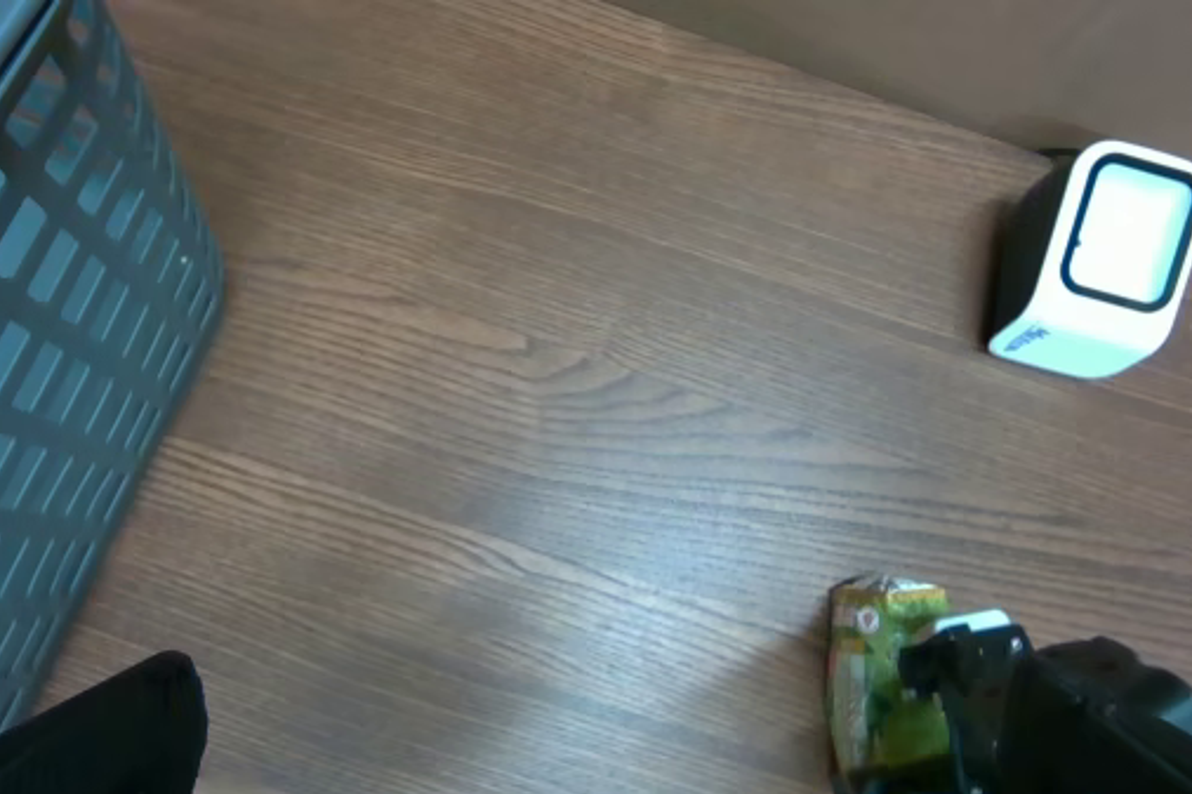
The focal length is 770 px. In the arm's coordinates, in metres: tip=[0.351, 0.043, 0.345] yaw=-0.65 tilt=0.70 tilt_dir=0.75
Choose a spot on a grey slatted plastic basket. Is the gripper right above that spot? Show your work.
Grey slatted plastic basket: at (29, 272)
Spot straight below the gripper: (501, 629)
Gap right in the image ≈ -0.167 m
Gap up in the image ≈ 0.119 m
Image right, in the arm's axes = (cos(yaw), sin(yaw)) = (cos(-0.65), sin(-0.65)) = (0.796, -0.605)
Image up, in the arm's axes = (-sin(yaw), cos(yaw)) = (0.605, 0.796)
Move = gap right × image right + gap up × image up = -0.167 × (0.796, -0.605) + 0.119 × (0.605, 0.796) = (-0.061, 0.196) m
Target = tip + move = (0.351, 0.043) + (-0.061, 0.196) = (0.290, 0.239) m
Length of the move = √((-0.061)² + 0.196²) = 0.205 m
Lined up (within 0.02 m)? 0.205 ≥ 0.02, so no
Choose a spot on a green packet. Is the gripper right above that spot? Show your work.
Green packet: at (886, 726)
Spot straight below the gripper: (501, 629)
Gap right in the image ≈ 0.190 m
Gap up in the image ≈ -0.045 m
Image right, in the arm's axes = (cos(yaw), sin(yaw)) = (cos(-0.65), sin(-0.65)) = (0.796, -0.605)
Image up, in the arm's axes = (-sin(yaw), cos(yaw)) = (0.605, 0.796)
Move = gap right × image right + gap up × image up = 0.190 × (0.796, -0.605) + (-0.045) × (0.605, 0.796) = (0.124, -0.151) m
Target = tip + move = (0.351, 0.043) + (0.124, -0.151) = (0.475, -0.108) m
Length of the move = √(0.124² + (-0.151)²) = 0.195 m
Lined up (within 0.02 m)? 0.195 ≥ 0.02, so no
